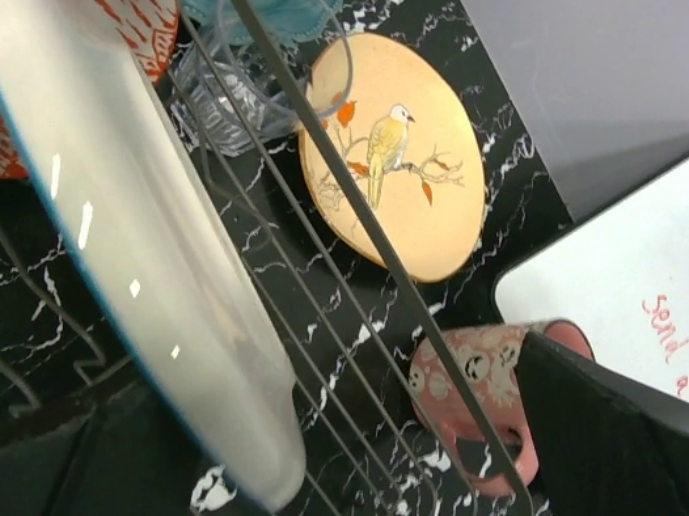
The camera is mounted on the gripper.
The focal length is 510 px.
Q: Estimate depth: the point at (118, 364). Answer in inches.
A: 10.9
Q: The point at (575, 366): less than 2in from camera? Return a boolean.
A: False
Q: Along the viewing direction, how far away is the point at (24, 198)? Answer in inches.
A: 10.5
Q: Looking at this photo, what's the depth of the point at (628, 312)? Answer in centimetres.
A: 46.8
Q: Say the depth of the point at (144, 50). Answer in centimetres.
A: 25.5
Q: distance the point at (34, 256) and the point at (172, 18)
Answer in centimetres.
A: 13.6
